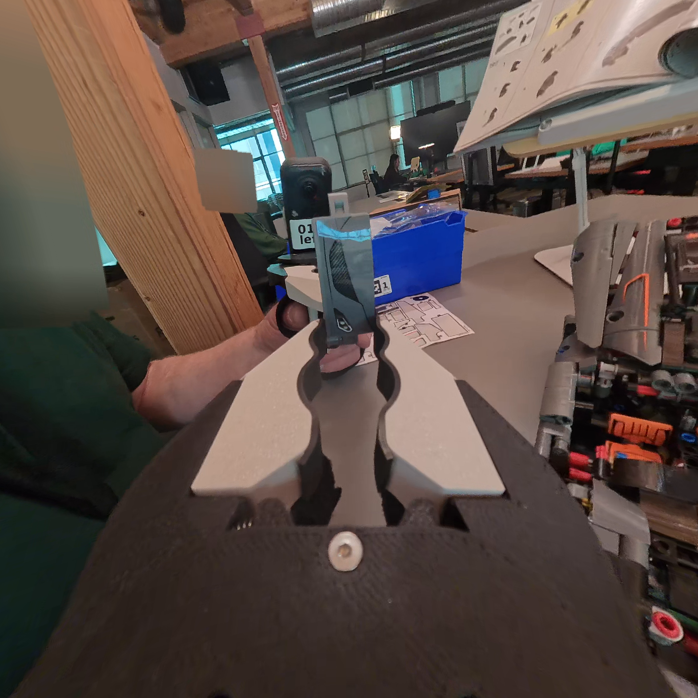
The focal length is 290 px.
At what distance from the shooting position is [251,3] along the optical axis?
11.764 ft

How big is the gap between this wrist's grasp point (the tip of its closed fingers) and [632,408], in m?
0.18

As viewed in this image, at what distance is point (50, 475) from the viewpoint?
200 millimetres

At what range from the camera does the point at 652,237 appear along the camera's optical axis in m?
0.19

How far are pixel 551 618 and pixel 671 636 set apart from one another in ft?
0.33

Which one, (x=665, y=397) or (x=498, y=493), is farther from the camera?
(x=665, y=397)

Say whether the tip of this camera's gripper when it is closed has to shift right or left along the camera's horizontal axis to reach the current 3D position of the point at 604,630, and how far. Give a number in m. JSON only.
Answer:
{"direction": "right", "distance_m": 0.038}

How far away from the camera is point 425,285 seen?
1.501 feet

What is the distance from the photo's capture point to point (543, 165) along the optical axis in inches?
97.98

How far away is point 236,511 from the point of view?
5.9 centimetres

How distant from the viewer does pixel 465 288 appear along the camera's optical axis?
0.44 metres

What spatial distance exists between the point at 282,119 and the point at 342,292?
5406 mm

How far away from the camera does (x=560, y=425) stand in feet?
0.55

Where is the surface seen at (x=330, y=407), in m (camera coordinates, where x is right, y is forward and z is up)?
(-0.018, 0.287, -0.058)

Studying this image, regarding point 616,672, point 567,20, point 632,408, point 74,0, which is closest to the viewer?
point 616,672

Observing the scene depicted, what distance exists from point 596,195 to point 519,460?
9.662ft

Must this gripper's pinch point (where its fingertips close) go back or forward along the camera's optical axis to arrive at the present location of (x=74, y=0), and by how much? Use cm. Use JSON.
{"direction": "forward", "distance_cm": 24.9}

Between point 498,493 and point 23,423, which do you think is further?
point 23,423

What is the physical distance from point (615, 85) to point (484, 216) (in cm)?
95.9

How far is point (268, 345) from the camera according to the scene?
33.2cm

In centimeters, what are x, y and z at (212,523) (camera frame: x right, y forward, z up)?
(-2.6, 5.7, -3.4)

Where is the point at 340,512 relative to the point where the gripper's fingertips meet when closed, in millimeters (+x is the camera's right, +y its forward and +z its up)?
(-6, 43, -124)

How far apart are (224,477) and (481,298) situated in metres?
0.41

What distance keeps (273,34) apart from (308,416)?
228.88 inches

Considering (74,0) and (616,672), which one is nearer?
(616,672)

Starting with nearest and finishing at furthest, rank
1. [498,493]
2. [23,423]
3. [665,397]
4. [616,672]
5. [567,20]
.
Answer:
[616,672], [498,493], [665,397], [23,423], [567,20]

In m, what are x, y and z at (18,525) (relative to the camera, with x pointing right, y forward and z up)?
(-0.195, 0.173, -0.104)
